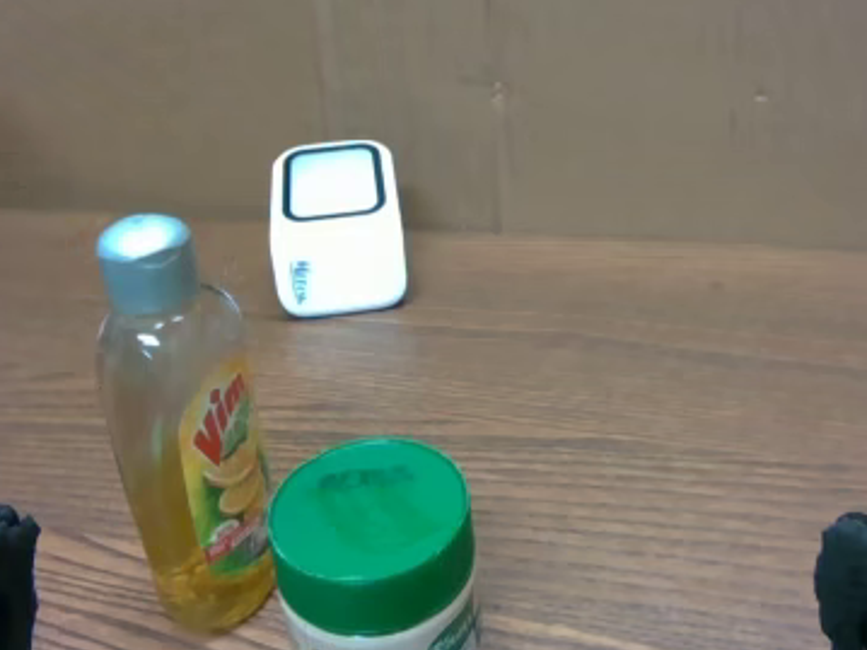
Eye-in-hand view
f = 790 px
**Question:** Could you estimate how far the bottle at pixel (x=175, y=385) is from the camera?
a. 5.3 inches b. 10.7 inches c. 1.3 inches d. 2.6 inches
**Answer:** b. 10.7 inches

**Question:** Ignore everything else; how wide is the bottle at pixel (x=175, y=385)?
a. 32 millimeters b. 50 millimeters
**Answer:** b. 50 millimeters

